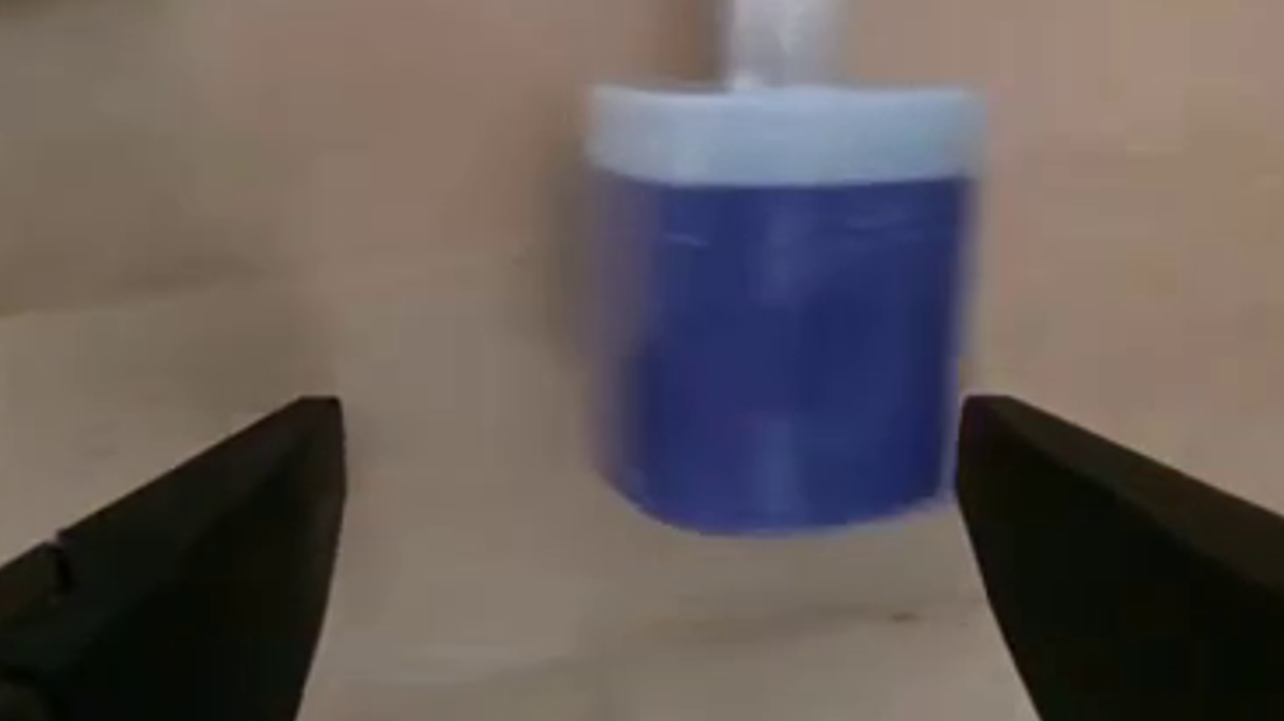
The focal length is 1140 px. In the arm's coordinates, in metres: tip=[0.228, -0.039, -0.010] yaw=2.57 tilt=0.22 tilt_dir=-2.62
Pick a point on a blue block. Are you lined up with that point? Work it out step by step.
Blue block: at (785, 295)
Going straight down, the gripper lands at: (672, 443)
Gap right in the image ≈ 0.003 m
Gap up in the image ≈ 0.019 m
Image right, in the arm's axes = (cos(yaw), sin(yaw)) = (cos(2.57), sin(2.57)) = (-0.841, 0.541)
Image up, in the arm's axes = (-sin(yaw), cos(yaw)) = (-0.541, -0.841)
Move = gap right × image right + gap up × image up = 0.003 × (-0.841, 0.541) + 0.019 × (-0.541, -0.841) = (-0.013, -0.014) m
New position = tip + move = (0.228, -0.039) + (-0.013, -0.014) = (0.215, -0.053) m
Distance to move = √((-0.013)² + (-0.014)²) = 0.019 m
Lined up (within 0.02 m)? 0.019 < 0.02, so yes
